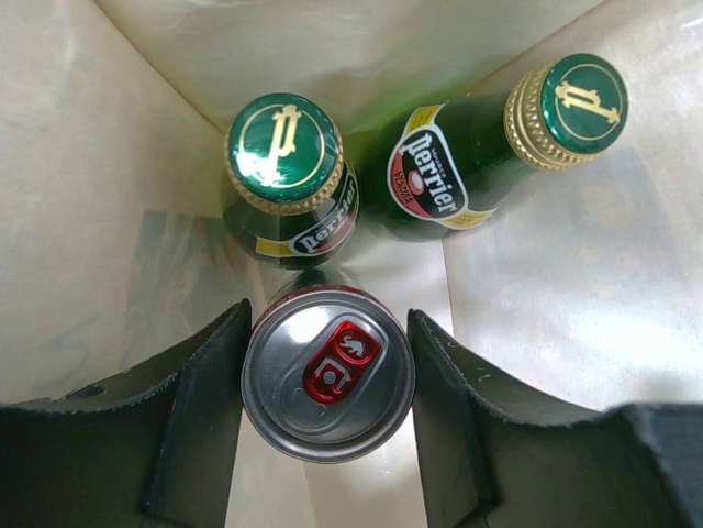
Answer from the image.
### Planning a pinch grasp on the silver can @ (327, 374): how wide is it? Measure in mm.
51 mm.

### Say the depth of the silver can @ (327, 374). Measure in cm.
12.3 cm.

